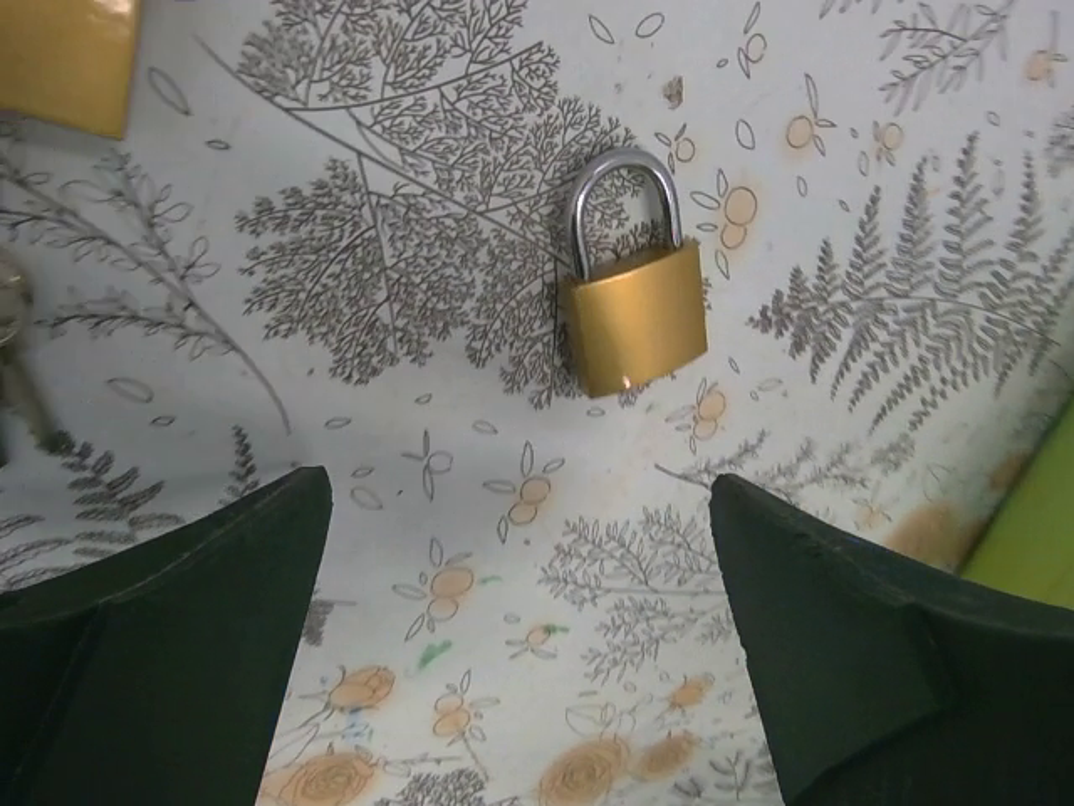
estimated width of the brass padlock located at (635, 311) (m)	0.034
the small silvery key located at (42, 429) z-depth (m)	0.133
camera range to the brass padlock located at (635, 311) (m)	0.161
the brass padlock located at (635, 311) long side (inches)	2.2
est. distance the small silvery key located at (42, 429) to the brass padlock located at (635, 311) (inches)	5.2
